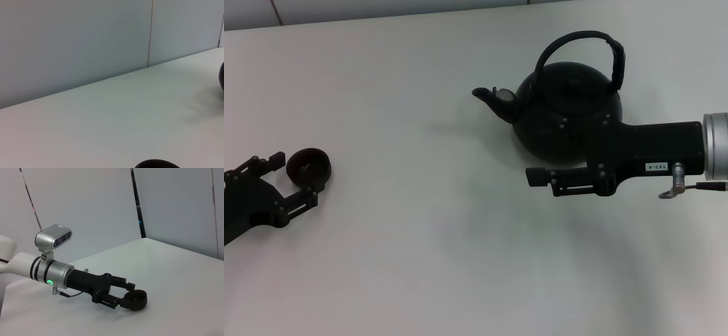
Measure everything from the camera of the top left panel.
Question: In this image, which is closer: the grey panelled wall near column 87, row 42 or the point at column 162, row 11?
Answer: grey panelled wall near column 87, row 42

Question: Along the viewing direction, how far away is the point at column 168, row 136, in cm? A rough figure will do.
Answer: 30

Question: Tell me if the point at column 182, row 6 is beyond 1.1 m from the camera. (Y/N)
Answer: N

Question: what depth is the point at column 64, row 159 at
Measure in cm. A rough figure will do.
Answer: 26

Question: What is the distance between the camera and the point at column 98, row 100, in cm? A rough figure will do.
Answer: 40

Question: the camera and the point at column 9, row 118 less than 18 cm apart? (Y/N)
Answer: N

